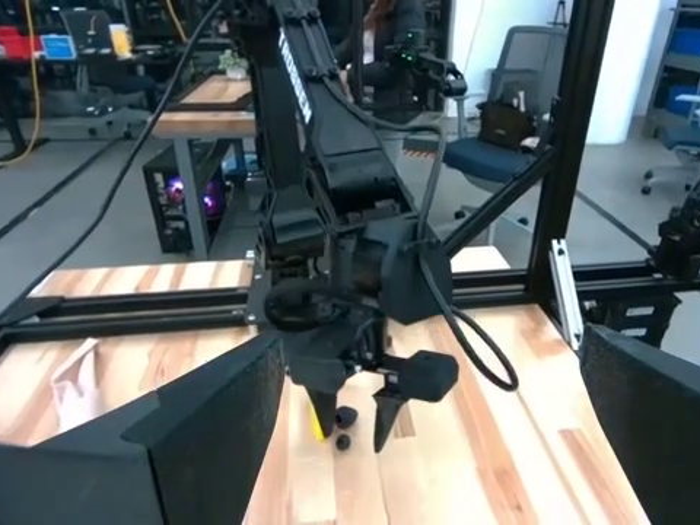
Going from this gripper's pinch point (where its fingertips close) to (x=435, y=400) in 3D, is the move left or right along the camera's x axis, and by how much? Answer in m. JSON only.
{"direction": "right", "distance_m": 0.053}

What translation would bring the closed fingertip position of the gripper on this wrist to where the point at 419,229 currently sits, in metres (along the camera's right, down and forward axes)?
(0.032, -0.044, 0.234)

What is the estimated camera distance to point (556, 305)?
26.18 inches

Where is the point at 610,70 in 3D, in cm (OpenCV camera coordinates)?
(230.6, -170.2, 400.4)

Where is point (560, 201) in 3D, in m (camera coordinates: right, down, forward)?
(0.283, -0.081, 0.613)

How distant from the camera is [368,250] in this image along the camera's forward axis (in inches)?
13.53

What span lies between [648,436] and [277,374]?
0.072 m

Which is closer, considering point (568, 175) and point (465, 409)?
point (465, 409)

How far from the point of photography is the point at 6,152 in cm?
408.6

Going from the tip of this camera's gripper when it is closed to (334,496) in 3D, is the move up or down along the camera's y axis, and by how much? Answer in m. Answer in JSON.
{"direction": "down", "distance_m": 0.194}

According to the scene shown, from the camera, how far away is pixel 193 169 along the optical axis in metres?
1.912

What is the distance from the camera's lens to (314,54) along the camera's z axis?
0.426 m

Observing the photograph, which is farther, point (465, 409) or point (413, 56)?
point (413, 56)

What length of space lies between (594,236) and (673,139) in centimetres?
126.7

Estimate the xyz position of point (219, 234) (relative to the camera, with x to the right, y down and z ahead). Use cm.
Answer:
(-65.7, -14.4, 245.8)

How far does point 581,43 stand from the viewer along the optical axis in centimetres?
52.2

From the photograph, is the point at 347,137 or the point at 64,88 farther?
the point at 64,88

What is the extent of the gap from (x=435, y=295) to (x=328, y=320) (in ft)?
0.324

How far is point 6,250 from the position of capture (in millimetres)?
2657

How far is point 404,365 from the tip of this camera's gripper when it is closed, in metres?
0.307

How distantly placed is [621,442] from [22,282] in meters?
2.773

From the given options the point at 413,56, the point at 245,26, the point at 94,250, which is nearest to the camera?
the point at 245,26

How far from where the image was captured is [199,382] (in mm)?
79

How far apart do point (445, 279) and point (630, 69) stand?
15.618 feet

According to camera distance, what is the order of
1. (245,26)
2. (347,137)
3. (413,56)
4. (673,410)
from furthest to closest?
(413,56)
(245,26)
(347,137)
(673,410)

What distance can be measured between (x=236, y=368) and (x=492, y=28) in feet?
14.094

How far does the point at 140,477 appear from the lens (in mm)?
58
